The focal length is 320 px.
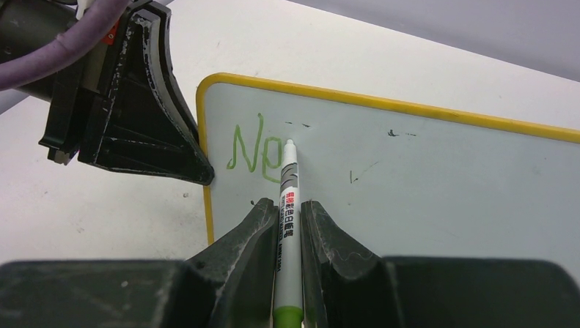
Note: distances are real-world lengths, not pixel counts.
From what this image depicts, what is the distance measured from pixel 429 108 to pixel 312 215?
4.37 inches

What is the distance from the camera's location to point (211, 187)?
0.836ft

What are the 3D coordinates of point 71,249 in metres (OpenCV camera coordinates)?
(-0.252, 0.099, 0.367)

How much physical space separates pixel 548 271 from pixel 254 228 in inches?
3.13

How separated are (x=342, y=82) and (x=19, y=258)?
0.483 m

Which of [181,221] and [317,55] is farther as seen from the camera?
[317,55]

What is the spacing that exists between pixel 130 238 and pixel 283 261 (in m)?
0.323

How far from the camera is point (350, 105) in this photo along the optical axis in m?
0.194

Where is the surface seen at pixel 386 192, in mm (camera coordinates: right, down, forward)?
(66, 19, 215)

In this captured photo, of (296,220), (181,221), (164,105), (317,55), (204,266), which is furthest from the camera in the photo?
(317,55)

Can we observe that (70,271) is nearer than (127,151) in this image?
Yes

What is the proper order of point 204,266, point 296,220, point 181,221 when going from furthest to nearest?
point 181,221 → point 296,220 → point 204,266

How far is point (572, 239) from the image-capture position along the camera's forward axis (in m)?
0.193

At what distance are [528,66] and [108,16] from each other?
0.631m

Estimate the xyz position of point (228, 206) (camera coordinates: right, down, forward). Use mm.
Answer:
(-50, 35, 260)

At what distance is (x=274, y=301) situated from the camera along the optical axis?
0.329 ft

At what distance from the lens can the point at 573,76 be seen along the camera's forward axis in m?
0.490

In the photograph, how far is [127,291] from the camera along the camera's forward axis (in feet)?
0.098

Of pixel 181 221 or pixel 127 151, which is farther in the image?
pixel 181 221

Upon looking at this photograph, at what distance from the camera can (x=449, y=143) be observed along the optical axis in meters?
0.188

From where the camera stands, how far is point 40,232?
382 mm

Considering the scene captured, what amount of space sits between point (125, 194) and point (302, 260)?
1.200 feet

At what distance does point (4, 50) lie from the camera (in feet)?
0.529
